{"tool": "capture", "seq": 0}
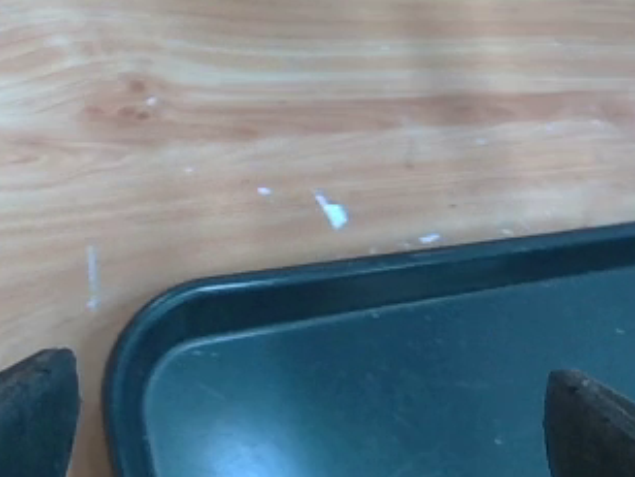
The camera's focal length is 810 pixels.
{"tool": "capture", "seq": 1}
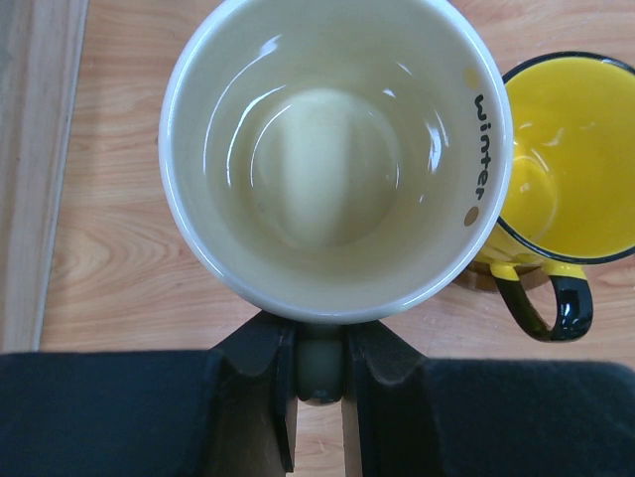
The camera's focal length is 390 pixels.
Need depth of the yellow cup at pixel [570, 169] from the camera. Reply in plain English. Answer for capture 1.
About 0.213 meters.

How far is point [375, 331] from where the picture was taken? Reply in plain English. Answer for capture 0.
Roughly 0.298 meters from the viewpoint.

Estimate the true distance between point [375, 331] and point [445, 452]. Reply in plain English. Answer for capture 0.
Around 0.052 meters, point to point.

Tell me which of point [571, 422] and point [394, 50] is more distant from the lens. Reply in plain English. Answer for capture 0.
Point [394, 50] is more distant.

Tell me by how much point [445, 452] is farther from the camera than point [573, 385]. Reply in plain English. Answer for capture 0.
My estimate is 0.164 meters.

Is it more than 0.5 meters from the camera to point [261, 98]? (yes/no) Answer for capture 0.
No

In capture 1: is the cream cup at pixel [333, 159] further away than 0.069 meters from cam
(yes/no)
Yes

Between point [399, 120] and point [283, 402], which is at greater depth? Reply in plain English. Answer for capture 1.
Looks like point [399, 120].

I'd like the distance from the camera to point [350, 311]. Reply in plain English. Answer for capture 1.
Somewhere near 0.089 meters.

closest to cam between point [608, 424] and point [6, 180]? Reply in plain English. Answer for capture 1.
It looks like point [608, 424] is nearer.

